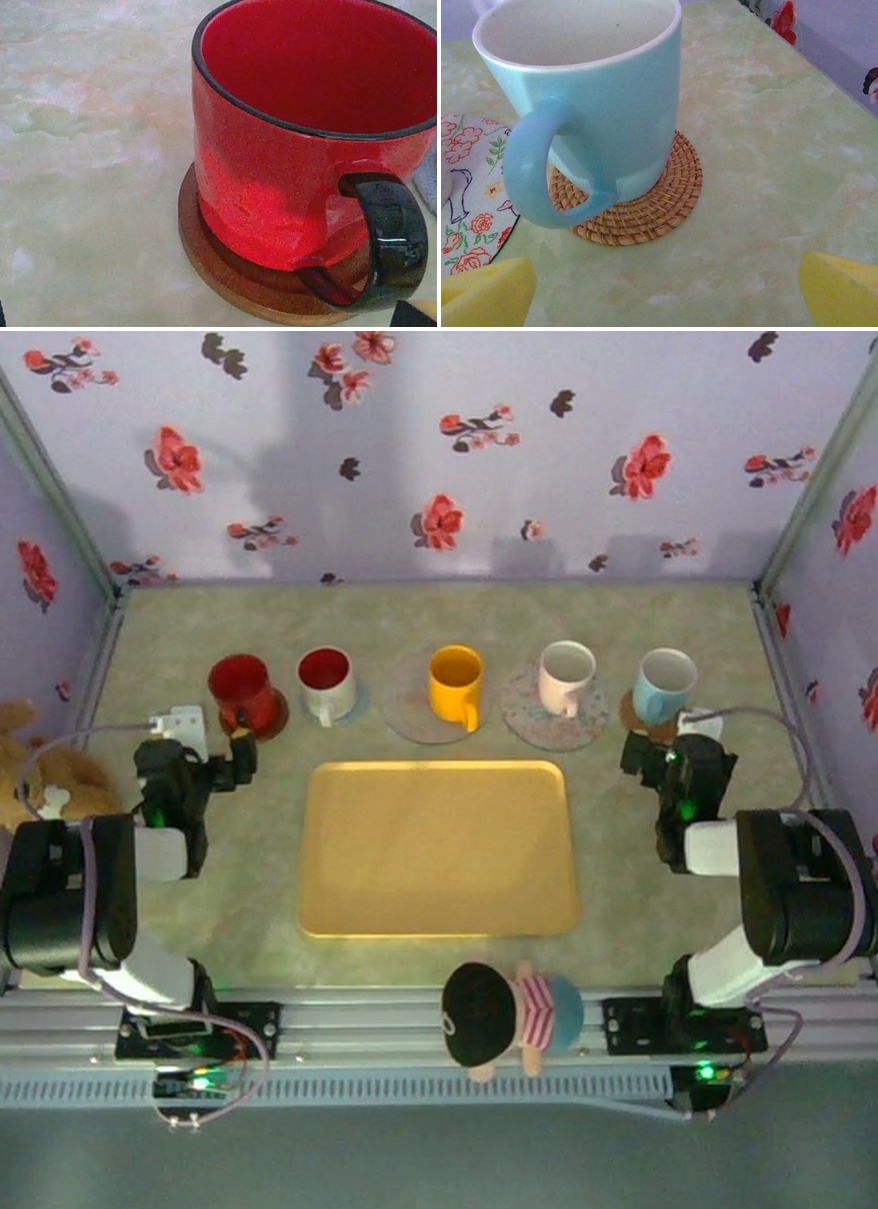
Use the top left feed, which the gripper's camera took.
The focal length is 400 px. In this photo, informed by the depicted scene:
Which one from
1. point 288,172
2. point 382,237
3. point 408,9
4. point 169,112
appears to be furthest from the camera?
point 408,9

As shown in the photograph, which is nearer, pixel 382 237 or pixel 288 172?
pixel 382 237

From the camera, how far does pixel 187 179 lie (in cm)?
20.5

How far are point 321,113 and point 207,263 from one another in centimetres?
8.8

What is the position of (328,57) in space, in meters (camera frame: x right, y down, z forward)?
(0.047, -0.046, 0.174)

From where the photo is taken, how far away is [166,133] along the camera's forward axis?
0.792ft

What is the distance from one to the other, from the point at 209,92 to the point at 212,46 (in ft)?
0.11

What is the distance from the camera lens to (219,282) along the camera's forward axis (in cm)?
16.7

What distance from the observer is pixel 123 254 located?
0.18 m

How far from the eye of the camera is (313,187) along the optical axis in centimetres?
12.2

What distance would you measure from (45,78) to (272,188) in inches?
8.35

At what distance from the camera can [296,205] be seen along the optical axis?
0.13 m

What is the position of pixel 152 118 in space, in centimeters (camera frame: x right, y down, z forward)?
(-4.2, -2.9, 25.0)

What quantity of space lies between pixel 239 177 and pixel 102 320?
0.286 ft

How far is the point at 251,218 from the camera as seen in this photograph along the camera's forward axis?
146 millimetres

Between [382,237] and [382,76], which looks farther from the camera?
[382,76]

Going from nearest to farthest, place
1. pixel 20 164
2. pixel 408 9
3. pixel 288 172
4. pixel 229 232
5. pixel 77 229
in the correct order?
pixel 288 172 < pixel 229 232 < pixel 77 229 < pixel 20 164 < pixel 408 9

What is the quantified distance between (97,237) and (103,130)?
0.252 feet

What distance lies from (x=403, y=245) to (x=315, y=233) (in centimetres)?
4.5

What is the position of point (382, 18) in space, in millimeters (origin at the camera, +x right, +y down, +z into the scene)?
(63, -56, 158)

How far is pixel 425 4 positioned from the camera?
0.37 m

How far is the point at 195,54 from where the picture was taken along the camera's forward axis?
0.429ft

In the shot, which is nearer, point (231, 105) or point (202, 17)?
point (231, 105)
